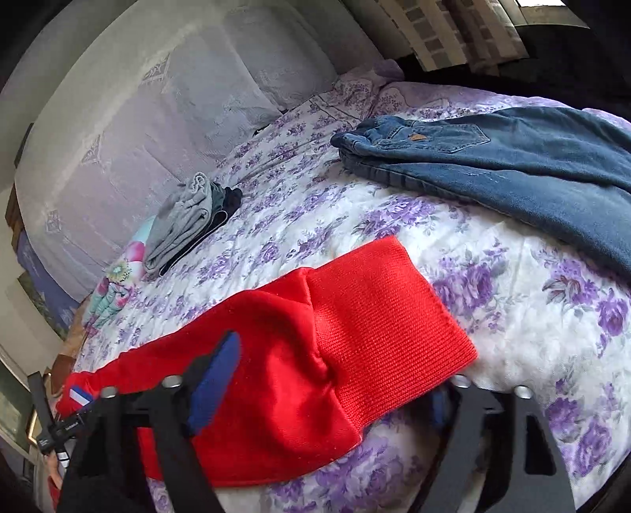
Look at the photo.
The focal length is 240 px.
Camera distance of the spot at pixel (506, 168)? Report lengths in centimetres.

Approx. 13.7cm

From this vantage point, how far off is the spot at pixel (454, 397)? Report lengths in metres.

Approx. 0.066m

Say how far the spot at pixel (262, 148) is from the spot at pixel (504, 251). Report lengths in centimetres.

Approx. 72.5cm

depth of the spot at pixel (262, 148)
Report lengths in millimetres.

Approx. 667mm

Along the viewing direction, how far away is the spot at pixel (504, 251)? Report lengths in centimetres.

Approx. 9.9cm

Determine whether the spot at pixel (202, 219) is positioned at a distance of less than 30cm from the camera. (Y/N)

N

